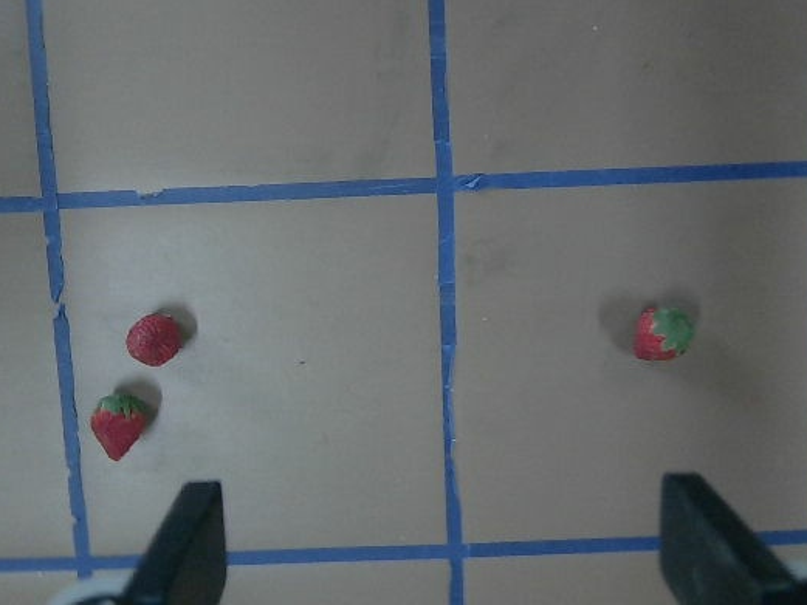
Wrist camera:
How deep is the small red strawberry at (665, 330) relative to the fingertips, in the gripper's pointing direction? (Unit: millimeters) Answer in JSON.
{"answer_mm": 265}
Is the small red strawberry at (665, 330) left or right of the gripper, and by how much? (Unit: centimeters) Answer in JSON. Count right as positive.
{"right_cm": 15.2}
